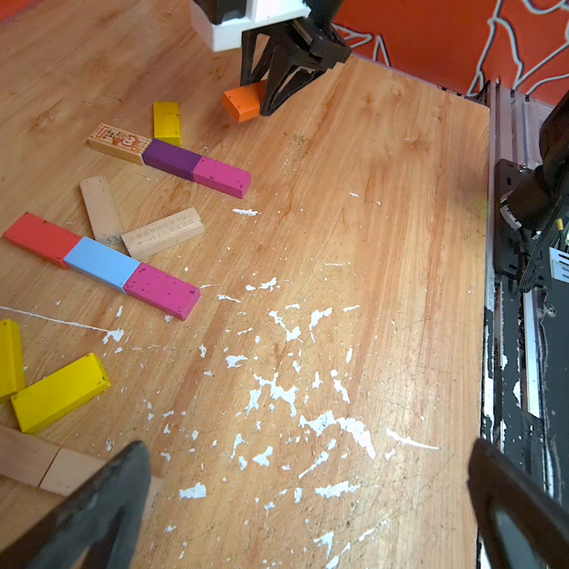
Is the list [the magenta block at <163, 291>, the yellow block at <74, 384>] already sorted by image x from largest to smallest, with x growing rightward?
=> yes
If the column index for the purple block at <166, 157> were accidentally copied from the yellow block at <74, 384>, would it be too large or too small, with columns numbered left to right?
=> too small
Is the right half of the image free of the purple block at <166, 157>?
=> yes
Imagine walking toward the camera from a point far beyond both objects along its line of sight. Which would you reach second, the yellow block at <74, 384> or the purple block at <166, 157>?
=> the yellow block
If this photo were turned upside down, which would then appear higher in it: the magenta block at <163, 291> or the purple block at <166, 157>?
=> the magenta block
